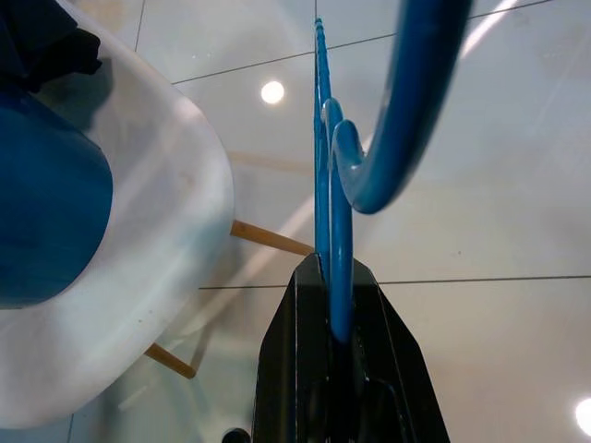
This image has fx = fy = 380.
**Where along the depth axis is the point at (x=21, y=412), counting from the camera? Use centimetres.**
About 42.0 centimetres.

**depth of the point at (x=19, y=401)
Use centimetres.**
The depth is 42.3 centimetres.

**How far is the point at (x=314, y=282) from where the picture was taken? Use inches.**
Close to 3.2 inches.

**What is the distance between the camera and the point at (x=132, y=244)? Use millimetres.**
It's about 443 millimetres away.

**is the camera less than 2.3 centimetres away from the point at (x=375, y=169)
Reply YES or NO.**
NO.

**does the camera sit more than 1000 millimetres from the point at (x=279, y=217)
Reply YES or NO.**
NO.

